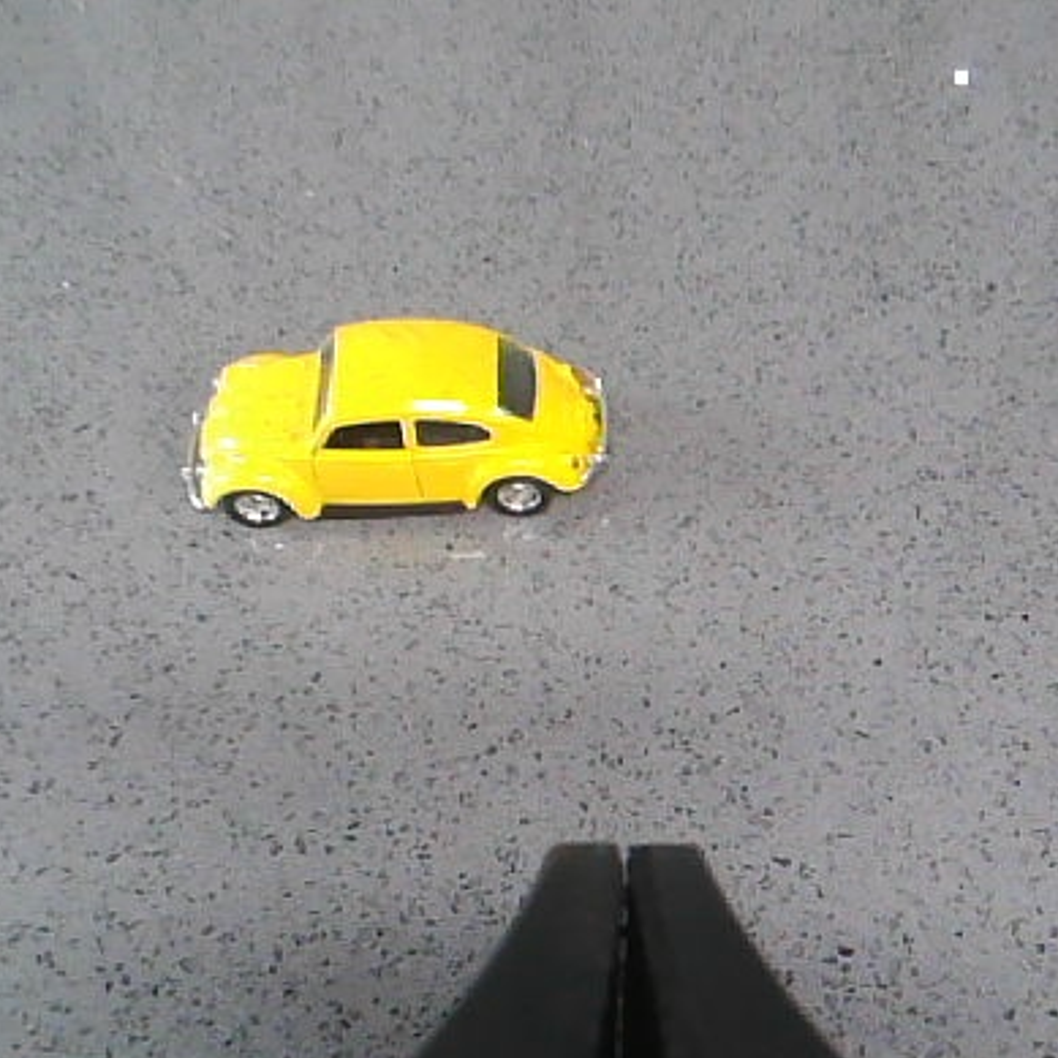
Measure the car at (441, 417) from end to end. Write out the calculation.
Physical size ≈ 10.4 cm
Edges: (197, 428), (602, 411)
Size in pixels = √((602 − 197)² + (428 − 411)²) = 405 px
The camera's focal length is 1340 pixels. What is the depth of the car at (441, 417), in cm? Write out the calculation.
Depth = focal length × physical size / size in pixels = 1340 × 10.4 / 405 = 34.4 cm
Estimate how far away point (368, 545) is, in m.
0.35
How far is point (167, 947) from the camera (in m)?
0.29
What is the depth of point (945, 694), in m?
0.32
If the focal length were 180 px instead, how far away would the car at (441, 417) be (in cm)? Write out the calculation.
Depth = focal length × physical size / size in pixels = 180 × 10.4 / 405 = 4.6 cm
